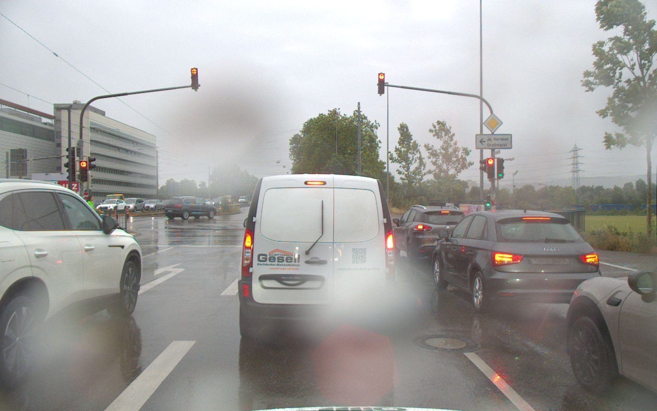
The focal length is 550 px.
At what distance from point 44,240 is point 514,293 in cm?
551

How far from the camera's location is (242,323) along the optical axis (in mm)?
5629

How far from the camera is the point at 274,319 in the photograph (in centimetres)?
561

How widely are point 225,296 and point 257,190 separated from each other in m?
1.09

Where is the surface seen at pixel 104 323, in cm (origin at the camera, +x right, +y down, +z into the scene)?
(-275, 139, 664)

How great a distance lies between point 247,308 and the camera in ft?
18.6

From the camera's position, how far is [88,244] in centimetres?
581

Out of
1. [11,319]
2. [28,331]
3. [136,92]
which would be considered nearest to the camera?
[11,319]

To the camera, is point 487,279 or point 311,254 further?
point 487,279

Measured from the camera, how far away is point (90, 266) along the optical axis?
228 inches

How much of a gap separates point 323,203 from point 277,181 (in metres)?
0.55

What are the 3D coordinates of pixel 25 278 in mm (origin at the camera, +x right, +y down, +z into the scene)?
(-2466, 584, 4419)

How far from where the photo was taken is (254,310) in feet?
18.7

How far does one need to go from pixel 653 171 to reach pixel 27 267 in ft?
56.7

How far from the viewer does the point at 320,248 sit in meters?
5.74

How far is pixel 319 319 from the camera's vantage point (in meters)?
5.64

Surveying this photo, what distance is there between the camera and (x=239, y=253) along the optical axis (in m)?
5.74

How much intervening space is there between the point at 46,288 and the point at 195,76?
61.8 feet

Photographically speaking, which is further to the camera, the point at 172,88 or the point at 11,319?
the point at 172,88

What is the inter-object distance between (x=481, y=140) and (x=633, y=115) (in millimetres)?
6771

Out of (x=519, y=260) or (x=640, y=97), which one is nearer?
(x=519, y=260)

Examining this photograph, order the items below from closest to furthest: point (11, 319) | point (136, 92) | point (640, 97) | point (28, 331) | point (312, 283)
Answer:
point (11, 319)
point (28, 331)
point (312, 283)
point (640, 97)
point (136, 92)

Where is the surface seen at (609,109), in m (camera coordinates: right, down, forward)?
(9.21, -2.96, 18.45)
